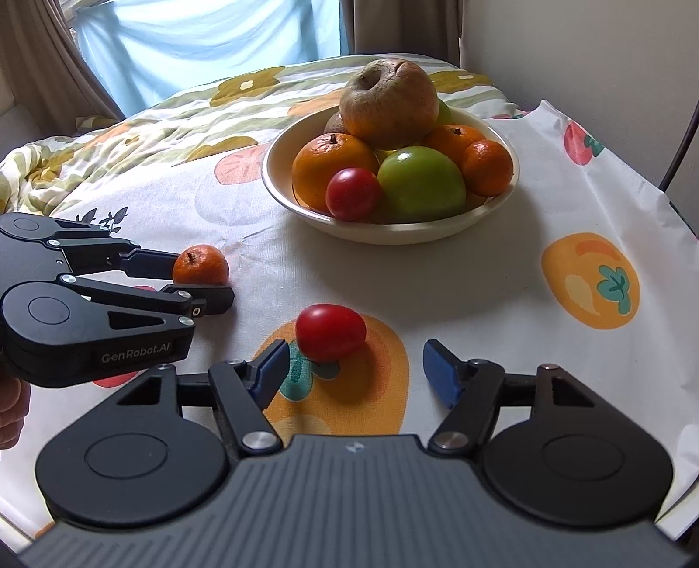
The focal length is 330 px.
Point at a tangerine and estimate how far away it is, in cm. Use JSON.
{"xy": [331, 152], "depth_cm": 20.3}
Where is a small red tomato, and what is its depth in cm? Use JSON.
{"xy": [331, 332], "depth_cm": 15.4}
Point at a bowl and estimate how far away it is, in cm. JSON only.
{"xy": [282, 150], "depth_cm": 26.4}
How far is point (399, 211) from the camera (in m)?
0.187
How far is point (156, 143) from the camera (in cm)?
83.6
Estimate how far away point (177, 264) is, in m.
0.184
